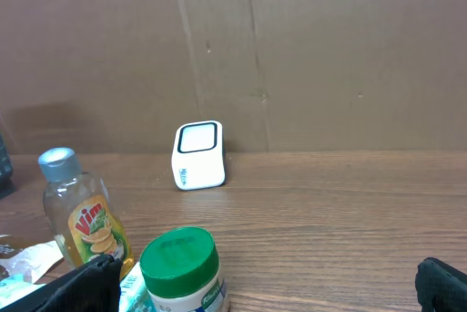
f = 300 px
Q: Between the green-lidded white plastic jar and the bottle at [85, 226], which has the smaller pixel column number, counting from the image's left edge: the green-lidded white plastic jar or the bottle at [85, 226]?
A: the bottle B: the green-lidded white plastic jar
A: A
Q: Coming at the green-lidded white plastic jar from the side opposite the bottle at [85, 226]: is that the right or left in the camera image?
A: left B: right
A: B
